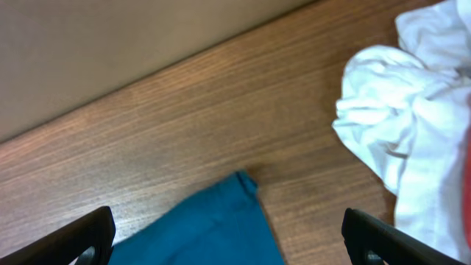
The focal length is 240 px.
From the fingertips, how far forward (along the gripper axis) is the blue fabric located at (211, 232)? Approximately 0.058 m.
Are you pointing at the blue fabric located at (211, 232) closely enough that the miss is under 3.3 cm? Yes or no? No
